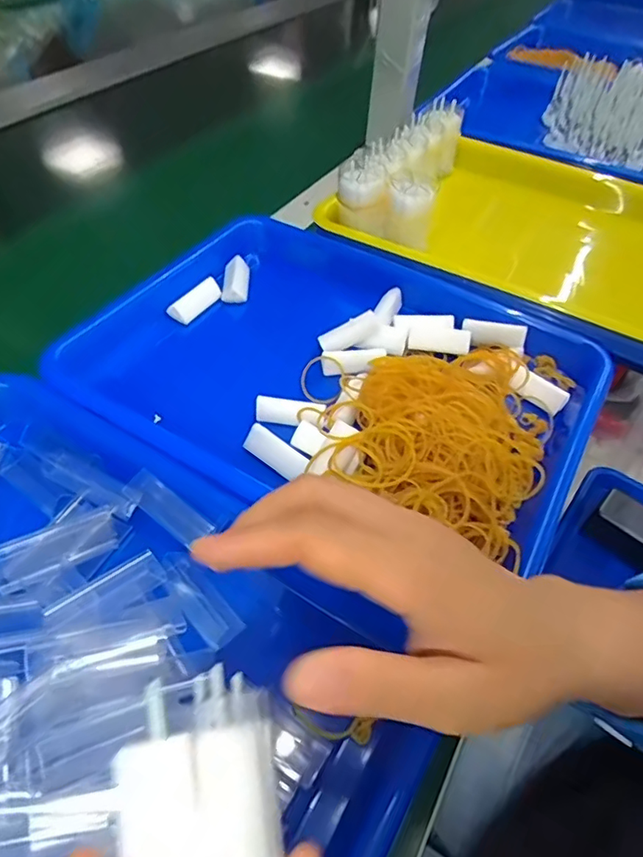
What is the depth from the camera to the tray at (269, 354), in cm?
38.3
